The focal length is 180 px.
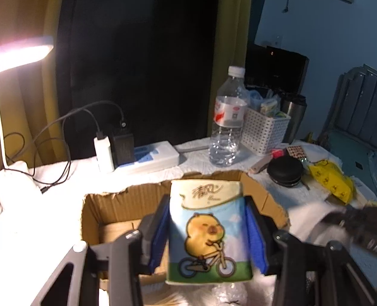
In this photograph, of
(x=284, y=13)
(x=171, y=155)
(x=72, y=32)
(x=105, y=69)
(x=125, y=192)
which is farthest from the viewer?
(x=284, y=13)

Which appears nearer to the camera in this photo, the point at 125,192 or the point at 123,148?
the point at 125,192

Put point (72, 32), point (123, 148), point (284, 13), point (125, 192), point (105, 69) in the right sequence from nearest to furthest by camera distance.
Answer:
point (125, 192) < point (123, 148) < point (72, 32) < point (105, 69) < point (284, 13)

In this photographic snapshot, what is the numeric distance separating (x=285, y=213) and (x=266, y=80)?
1.750 metres

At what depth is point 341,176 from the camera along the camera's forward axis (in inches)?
13.07

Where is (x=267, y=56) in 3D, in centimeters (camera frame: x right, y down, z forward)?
(75.7, -97.0, 152.4)

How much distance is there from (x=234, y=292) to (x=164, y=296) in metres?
0.079

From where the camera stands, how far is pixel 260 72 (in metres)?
1.586

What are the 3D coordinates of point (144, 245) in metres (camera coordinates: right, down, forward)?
(-0.021, 0.041, 0.074)

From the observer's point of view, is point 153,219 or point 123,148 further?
point 123,148

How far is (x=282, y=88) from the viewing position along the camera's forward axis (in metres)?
1.546

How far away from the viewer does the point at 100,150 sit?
0.999 ft

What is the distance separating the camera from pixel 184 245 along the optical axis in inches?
3.63

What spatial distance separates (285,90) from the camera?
1.539 m

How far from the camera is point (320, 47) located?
4.392ft

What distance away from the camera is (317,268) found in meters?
0.055

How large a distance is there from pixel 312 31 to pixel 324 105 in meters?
0.874

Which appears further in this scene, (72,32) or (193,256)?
(72,32)

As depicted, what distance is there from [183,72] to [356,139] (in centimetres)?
198.9

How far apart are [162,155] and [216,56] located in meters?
0.701

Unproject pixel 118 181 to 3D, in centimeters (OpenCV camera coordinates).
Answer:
(-14.0, 5.6, 34.3)

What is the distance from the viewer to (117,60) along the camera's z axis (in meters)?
0.641

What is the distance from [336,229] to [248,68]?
1.596 metres
